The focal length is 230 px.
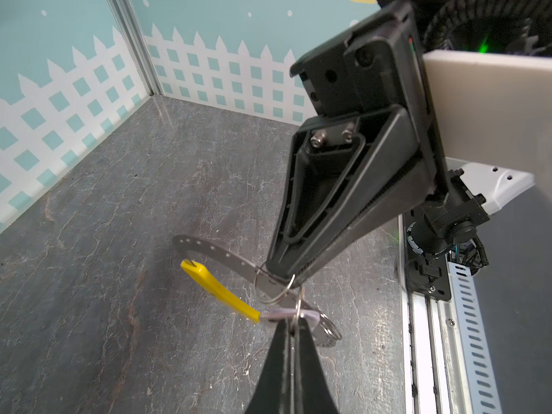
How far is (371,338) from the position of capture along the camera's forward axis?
348mm

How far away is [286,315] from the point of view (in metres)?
0.096

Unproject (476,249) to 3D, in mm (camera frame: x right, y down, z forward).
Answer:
(383, 76, 420)

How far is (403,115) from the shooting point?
89 millimetres

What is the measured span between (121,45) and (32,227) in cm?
45.5

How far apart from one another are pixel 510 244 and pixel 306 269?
1.830ft

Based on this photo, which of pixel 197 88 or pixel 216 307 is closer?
pixel 216 307

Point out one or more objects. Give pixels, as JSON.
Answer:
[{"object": "keyring", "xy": [213, 250]}]

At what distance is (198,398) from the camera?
315 mm

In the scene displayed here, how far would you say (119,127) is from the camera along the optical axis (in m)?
0.616

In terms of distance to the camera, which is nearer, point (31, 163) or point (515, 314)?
point (515, 314)

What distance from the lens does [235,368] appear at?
0.332 metres

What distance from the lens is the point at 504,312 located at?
1.188 feet

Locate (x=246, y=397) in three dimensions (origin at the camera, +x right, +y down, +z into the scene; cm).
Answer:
(-3.7, 23.2, 31.4)

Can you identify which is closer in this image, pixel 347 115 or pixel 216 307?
pixel 347 115

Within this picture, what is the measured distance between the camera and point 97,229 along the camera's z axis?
0.453 meters

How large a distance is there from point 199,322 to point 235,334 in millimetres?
58

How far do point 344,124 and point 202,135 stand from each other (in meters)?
0.560
